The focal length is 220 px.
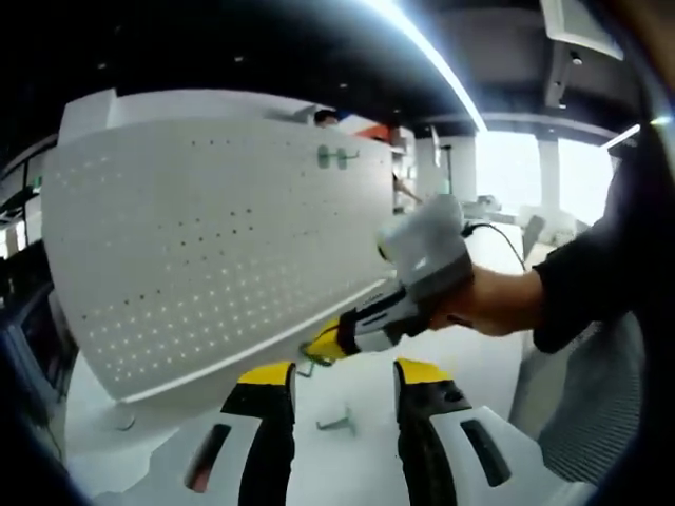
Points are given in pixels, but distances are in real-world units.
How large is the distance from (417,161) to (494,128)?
81.65 inches

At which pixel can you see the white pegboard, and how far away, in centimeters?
[211,241], 26.6 centimeters

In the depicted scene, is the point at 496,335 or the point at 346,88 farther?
the point at 346,88

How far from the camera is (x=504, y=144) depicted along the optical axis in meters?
3.448

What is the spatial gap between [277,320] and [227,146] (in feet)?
0.961

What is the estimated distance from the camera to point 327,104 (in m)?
2.966

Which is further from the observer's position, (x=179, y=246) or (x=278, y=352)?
(x=278, y=352)

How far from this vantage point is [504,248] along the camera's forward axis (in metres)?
0.864

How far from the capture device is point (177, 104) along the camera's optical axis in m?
1.589

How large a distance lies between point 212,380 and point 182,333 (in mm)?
85

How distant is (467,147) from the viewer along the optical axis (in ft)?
13.222

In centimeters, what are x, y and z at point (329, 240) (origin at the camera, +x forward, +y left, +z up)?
(43.2, 2.2, 3.3)

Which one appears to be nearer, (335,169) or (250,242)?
(250,242)

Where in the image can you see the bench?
[348,465]

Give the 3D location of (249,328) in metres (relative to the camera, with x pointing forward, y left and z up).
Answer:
(0.329, 0.148, -0.114)

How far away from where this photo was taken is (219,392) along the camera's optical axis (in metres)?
0.242

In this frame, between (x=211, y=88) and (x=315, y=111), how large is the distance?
4.649 ft

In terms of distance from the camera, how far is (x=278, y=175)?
32.4cm

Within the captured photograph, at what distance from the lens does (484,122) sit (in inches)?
134.35
